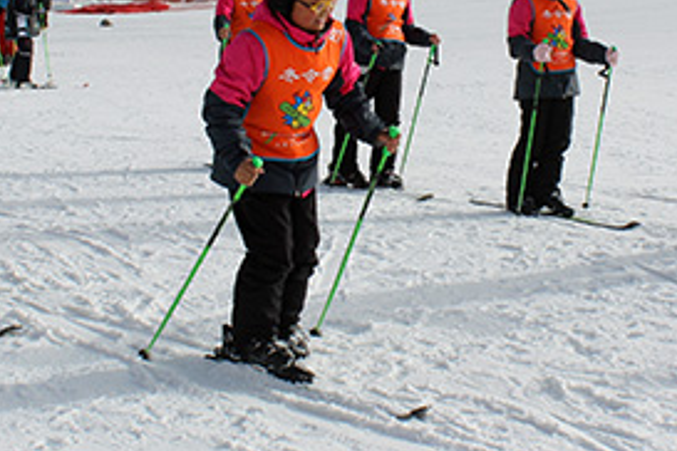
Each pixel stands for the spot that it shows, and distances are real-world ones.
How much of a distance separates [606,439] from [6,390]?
2.14m

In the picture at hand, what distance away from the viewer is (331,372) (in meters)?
4.60

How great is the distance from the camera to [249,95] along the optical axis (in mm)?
4320

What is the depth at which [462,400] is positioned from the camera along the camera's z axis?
14.1ft

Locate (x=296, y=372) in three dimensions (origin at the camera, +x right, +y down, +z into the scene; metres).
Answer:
(-0.15, 0.54, 4.47)

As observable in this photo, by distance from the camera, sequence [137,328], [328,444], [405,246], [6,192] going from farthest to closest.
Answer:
[6,192]
[405,246]
[137,328]
[328,444]

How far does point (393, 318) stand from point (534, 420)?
131cm

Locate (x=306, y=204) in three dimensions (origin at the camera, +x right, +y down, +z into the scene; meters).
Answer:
(-0.12, -0.08, 4.61)

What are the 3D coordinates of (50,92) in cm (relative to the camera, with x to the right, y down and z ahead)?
(-337, -157, 1414)

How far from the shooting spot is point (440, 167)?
30.1 ft

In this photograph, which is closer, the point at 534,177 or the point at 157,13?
the point at 534,177

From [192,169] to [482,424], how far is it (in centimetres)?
537

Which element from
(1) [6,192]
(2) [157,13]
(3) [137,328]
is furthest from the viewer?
(2) [157,13]

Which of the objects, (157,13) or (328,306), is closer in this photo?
(328,306)

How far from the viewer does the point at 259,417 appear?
4.16 m

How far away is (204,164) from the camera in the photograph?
9.25m

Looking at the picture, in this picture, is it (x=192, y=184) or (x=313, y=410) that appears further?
(x=192, y=184)

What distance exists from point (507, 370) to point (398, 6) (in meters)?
4.09

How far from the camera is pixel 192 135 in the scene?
35.2 ft

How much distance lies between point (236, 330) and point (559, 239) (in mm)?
2678

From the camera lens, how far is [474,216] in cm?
739

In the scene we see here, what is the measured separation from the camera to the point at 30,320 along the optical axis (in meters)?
5.26

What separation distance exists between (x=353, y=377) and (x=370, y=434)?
1.81ft
